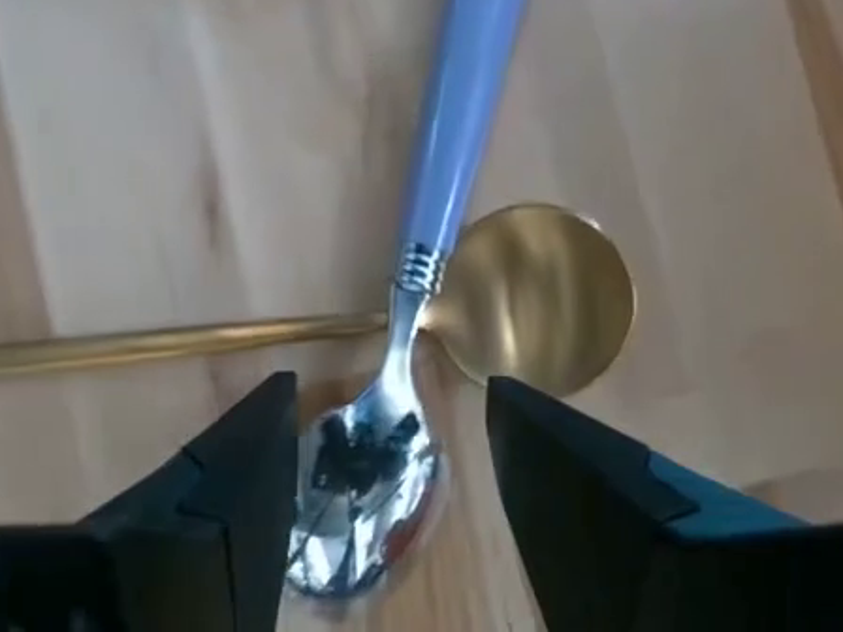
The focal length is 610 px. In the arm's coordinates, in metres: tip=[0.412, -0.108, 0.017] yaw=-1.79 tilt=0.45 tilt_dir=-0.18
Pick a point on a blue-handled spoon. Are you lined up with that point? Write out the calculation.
Blue-handled spoon: pixel (369, 473)
Where the gripper would land: (404, 391)
Offset right in the picture ≈ -0.007 m
Offset up in the picture ≈ -0.016 m
Picture right, in the arm's axes = (cos(yaw), sin(yaw)) = (cos(-1.79), sin(-1.79)) = (-0.217, -0.976)
Picture up, in the arm's axes = (-sin(yaw), cos(yaw)) = (0.976, -0.217)
Move = offset right × picture right + offset up × picture up = -0.007 × (-0.217, -0.976) + (-0.016) × (0.976, -0.217) = (-0.014, 0.010) m
New position = tip + move = (0.412, -0.108) + (-0.014, 0.010) = (0.398, -0.098) m
Distance to move = √((-0.014)² + 0.010²) = 0.017 m
Lined up (within 0.02 m)? 0.017 < 0.02, so yes
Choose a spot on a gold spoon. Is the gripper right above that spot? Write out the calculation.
Gold spoon: pixel (533, 305)
Where the gripper would land: (404, 391)
Offset right in the picture ≈ 0.028 m
Offset up in the picture ≈ 0.018 m
Picture right, in the arm's axes = (cos(yaw), sin(yaw)) = (cos(-1.79), sin(-1.79)) = (-0.217, -0.976)
Picture up, in the arm's axes = (-sin(yaw), cos(yaw)) = (0.976, -0.217)
Move = offset right × picture right + offset up × picture up = 0.028 × (-0.217, -0.976) + 0.018 × (0.976, -0.217) = (0.011, -0.031) m
New position = tip + move = (0.412, -0.108) + (0.011, -0.031) = (0.423, -0.139) m
Distance to move = √(0.011² + (-0.031)²) = 0.033 m
Lined up (within 0.02 m)? 0.033 ≥ 0.02, so no
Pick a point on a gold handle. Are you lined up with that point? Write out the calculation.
Gold handle: pixel (119, 348)
Where the gripper would land: (404, 391)
Offset right in the picture ≈ -0.062 m
Offset up in the picture ≈ 0.009 m
Picture right, in the arm's axes = (cos(yaw), sin(yaw)) = (cos(-1.79), sin(-1.79)) = (-0.217, -0.976)
Picture up, in the arm's axes = (-sin(yaw), cos(yaw)) = (0.976, -0.217)
Move = offset right × picture right + offset up × picture up = -0.062 × (-0.217, -0.976) + 0.009 × (0.976, -0.217) = (0.022, 0.059) m
New position = tip + move = (0.412, -0.108) + (0.022, 0.059) = (0.434, -0.049) m
Distance to move = √(0.022² + 0.059²) = 0.063 m
Lined up (within 0.02 m)? 0.063 ≥ 0.02, so no
